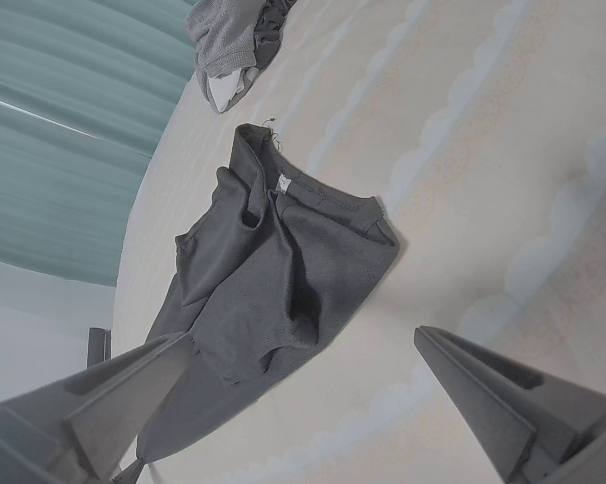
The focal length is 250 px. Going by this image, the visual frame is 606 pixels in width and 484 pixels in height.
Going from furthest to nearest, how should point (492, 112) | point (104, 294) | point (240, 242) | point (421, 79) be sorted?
point (104, 294) → point (240, 242) → point (421, 79) → point (492, 112)

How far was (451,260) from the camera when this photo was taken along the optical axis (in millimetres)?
102

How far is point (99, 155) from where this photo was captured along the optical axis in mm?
1322

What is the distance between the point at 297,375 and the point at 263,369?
0.077 ft

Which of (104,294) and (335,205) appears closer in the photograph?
(335,205)

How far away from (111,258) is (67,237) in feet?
1.482

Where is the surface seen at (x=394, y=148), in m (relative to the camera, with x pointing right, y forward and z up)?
(0.053, 0.133, 0.053)

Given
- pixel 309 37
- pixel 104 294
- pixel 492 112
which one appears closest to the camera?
pixel 492 112

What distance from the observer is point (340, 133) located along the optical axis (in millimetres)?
167

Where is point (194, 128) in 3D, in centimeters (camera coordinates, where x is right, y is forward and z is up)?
(-26.1, 52.7, 26.8)

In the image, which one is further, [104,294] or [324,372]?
[104,294]

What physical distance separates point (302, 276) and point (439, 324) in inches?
3.22

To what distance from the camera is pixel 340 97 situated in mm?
173

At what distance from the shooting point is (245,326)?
0.578 feet

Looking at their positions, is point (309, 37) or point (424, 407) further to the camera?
point (309, 37)

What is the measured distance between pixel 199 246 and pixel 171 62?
1.497 m

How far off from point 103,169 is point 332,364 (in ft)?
6.511

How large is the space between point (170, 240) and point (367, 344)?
43.4cm

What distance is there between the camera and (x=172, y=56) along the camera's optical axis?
109.9 centimetres

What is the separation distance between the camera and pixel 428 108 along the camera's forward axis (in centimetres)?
11.9

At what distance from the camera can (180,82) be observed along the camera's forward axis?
1.232 m

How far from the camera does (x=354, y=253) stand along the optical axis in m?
0.128

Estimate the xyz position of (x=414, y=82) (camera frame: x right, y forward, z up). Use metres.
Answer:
(0.070, 0.127, 0.096)
